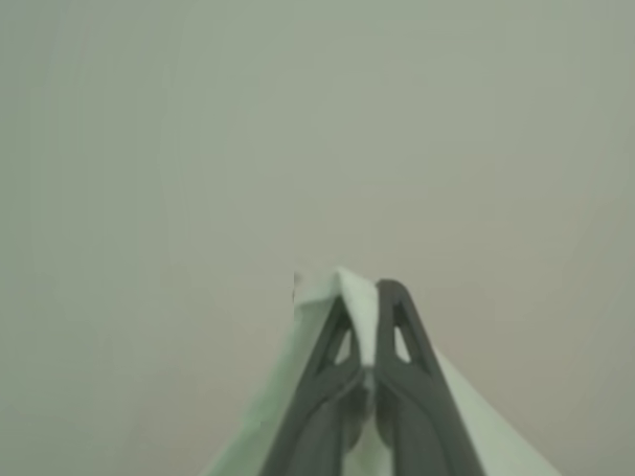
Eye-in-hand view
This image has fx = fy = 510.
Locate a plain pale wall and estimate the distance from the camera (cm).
(319, 42), 38 cm
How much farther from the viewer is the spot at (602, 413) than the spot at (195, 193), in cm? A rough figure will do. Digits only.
11
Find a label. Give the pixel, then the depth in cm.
Not in the image
